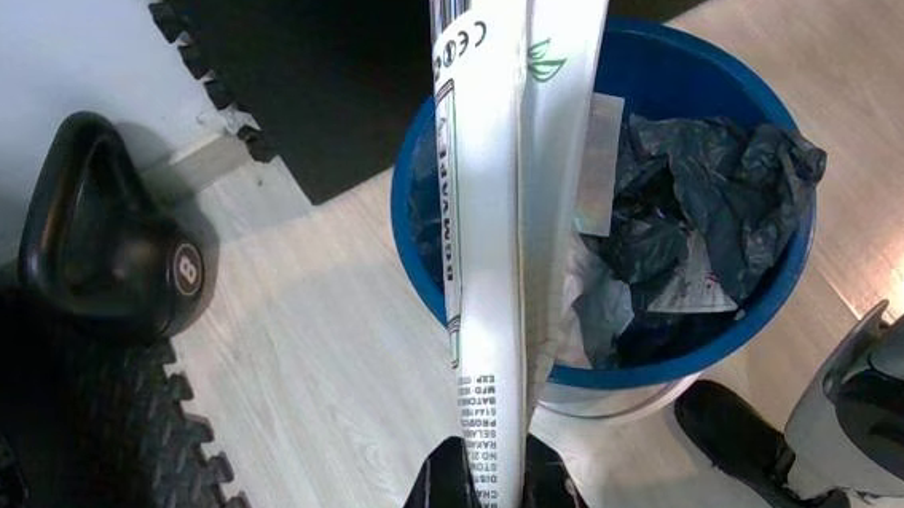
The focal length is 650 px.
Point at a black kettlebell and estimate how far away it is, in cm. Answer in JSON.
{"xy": [104, 228], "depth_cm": 67.3}
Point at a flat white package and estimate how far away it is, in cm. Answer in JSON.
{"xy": [501, 203], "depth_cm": 8.0}
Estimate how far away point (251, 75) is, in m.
0.58
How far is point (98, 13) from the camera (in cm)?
58.3
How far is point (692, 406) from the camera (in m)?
0.67
